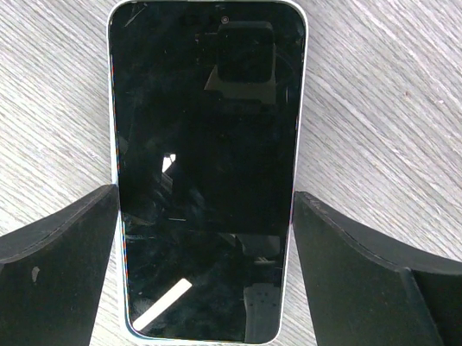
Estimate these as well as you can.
- What's the grasp width for the dark phone at x=207, y=74? I need it in inches.
= 3.0
- So how long's the dark phone at x=207, y=74? I need it in inches.
= 6.2
